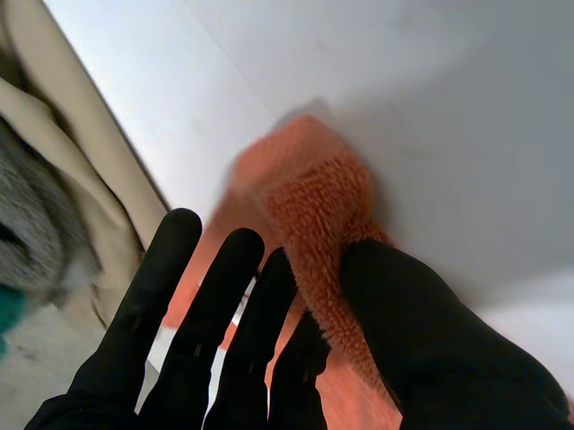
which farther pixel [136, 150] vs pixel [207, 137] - Pixel [136, 150].
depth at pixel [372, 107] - 10.2 cm.
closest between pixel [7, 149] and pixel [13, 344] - Pixel [7, 149].
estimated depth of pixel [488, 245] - 10.2 cm.
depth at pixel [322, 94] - 10.9 cm.
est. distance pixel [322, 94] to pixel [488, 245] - 6.7 cm.
